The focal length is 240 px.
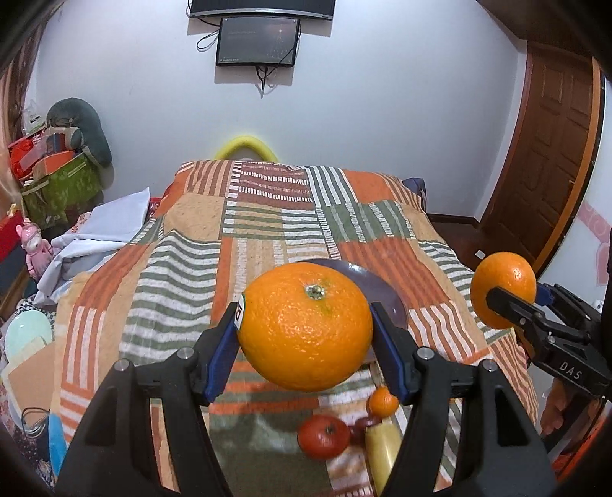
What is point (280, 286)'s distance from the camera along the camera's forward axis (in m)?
0.09

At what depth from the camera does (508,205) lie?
1470 millimetres

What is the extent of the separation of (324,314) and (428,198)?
1.90 meters

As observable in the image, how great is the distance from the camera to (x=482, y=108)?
3.936ft

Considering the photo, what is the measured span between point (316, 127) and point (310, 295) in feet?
4.34

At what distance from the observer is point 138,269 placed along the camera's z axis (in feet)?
0.92

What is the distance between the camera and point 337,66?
0.99m

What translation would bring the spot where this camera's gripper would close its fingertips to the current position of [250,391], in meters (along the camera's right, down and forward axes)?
(-0.060, 0.118, 0.079)

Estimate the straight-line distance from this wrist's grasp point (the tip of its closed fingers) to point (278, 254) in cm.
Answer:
28.8

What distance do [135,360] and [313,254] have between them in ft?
1.09

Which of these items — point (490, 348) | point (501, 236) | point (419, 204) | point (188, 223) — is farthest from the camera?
point (501, 236)

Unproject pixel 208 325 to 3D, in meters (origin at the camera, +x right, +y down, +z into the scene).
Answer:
(-0.119, 0.094, 0.255)

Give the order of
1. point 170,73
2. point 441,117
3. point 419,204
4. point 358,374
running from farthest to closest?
point 441,117
point 170,73
point 419,204
point 358,374

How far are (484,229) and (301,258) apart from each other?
2174 mm

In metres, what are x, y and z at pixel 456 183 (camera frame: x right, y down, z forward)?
(1.250, -0.532, 1.629)

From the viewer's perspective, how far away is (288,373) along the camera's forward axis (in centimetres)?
8.1

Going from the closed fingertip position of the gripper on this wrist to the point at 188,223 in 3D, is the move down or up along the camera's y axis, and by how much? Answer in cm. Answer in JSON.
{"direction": "up", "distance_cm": 7.8}

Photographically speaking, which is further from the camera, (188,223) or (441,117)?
(441,117)

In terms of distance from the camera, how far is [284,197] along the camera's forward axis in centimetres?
54.0

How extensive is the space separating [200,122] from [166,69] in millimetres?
401

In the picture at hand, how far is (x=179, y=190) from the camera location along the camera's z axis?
1.601ft

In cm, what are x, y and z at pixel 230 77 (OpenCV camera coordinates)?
(-39.6, -88.0, 93.8)

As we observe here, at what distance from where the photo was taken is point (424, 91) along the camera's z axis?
3.680 feet

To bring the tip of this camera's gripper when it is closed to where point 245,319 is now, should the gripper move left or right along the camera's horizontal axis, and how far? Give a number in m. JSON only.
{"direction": "left", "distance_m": 0.024}

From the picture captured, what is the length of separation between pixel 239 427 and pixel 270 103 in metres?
1.31

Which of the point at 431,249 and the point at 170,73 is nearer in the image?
the point at 431,249
